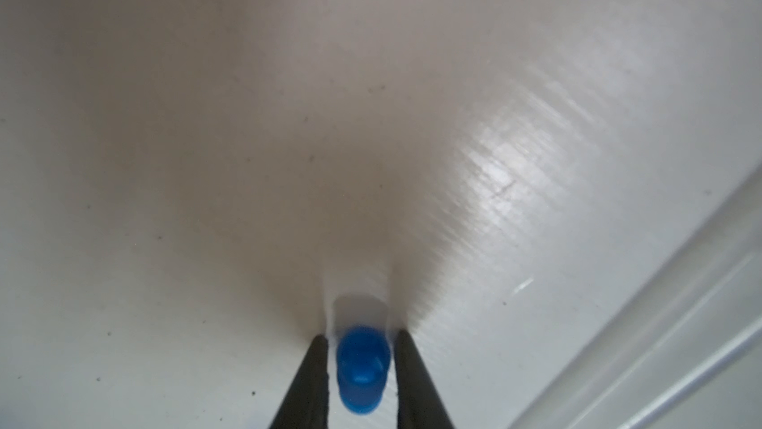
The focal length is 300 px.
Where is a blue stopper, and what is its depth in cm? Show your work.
Location: (364, 348)
Edge pixels: (337, 370), (388, 370)
Size in pixels = 388 - 337 = 51 px
Actual size ≈ 1.5 cm
Distance = focal length · actual size / size in pixels = 300 · 1.5 / 51 = 8.8 cm
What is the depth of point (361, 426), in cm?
11.8
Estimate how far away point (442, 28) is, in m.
0.06
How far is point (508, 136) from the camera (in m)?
0.07
